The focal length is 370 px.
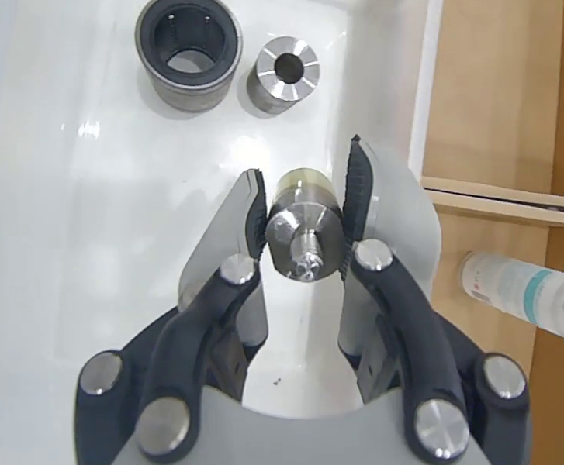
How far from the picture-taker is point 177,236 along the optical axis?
25.9 cm

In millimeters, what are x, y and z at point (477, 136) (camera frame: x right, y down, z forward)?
(165, -80, 292)

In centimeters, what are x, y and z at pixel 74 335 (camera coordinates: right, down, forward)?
(-13.2, 6.4, 25.7)

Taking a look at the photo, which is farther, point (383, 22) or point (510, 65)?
point (510, 65)

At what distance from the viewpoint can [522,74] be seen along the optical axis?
29.2 centimetres

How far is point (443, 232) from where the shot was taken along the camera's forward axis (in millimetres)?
297

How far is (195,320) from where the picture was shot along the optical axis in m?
0.082

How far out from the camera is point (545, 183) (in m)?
0.313

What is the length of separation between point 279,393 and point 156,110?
0.716 ft

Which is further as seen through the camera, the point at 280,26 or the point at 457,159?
the point at 457,159

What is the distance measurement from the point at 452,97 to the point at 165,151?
228 mm

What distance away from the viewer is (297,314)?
0.286 meters

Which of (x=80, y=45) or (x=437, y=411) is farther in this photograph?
(x=80, y=45)

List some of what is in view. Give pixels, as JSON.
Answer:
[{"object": "threaded steel fitting", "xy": [300, 235]}]

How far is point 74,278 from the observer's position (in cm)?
25.1

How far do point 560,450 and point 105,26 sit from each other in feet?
1.577

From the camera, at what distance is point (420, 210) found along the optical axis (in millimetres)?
97

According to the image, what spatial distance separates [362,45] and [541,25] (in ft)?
0.638
